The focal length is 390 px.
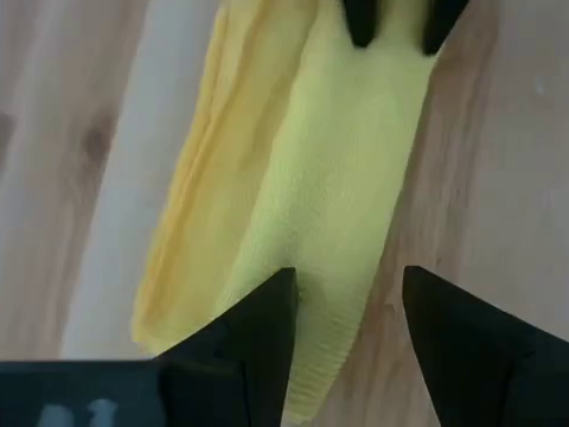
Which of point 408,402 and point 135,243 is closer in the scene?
point 408,402

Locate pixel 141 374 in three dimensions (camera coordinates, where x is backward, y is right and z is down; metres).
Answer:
(-0.036, -0.013, 0.015)

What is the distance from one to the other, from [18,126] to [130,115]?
5.1cm

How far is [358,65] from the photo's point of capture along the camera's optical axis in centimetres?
13.3

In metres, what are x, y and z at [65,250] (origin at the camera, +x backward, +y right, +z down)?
(-0.156, -0.086, 0.015)

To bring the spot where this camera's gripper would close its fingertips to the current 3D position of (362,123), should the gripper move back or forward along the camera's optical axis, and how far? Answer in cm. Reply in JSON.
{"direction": "forward", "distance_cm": 2.1}

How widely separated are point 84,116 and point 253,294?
120 mm

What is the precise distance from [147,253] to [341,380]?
0.085 m

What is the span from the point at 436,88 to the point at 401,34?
0.90 inches

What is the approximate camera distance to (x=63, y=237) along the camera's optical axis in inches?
6.18

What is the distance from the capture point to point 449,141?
13.3cm

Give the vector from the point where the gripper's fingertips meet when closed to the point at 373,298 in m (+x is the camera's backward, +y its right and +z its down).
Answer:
(-0.024, 0.013, 0.009)

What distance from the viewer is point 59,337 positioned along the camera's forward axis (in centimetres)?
15.2

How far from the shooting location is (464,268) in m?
0.127

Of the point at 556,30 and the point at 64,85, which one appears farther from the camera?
the point at 64,85

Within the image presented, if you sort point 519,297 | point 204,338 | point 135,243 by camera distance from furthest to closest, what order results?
point 135,243
point 519,297
point 204,338

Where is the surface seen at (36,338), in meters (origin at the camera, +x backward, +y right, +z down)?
(-0.154, -0.096, 0.049)

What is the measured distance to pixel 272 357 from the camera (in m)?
0.074

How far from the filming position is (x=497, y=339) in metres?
0.061

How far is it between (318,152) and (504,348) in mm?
85

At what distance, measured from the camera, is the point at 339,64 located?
0.134m

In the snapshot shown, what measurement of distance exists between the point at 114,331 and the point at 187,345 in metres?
0.099

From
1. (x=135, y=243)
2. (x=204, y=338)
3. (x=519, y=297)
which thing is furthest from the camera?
(x=135, y=243)

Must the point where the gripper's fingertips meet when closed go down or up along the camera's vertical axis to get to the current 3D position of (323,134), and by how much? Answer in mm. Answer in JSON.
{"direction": "up", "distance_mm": 47}

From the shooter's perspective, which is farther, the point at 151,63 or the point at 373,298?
the point at 151,63

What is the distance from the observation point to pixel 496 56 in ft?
0.435

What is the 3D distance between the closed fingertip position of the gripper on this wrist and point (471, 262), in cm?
5.0
